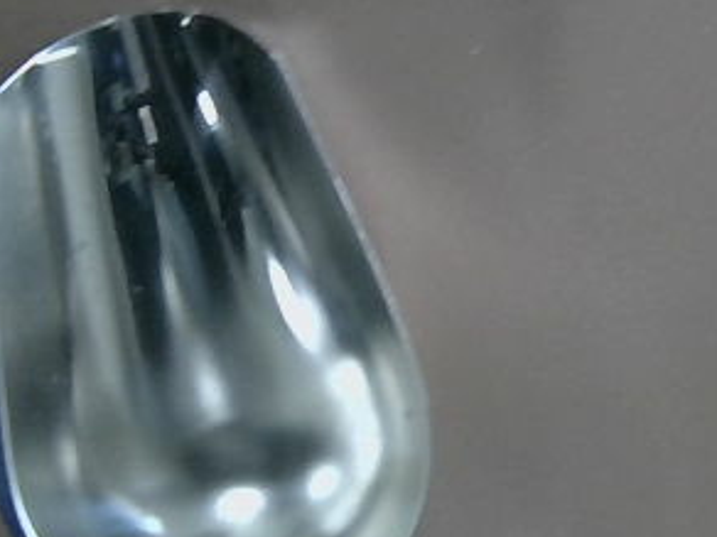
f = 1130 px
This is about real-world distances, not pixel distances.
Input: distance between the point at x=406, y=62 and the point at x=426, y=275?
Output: 5.7 cm
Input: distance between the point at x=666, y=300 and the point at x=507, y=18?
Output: 8.8 cm
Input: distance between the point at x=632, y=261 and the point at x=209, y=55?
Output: 12.0 cm
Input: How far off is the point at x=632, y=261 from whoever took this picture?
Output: 29.8 cm
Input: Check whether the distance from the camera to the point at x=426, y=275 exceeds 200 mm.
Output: Yes
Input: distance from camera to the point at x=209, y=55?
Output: 27.6 cm
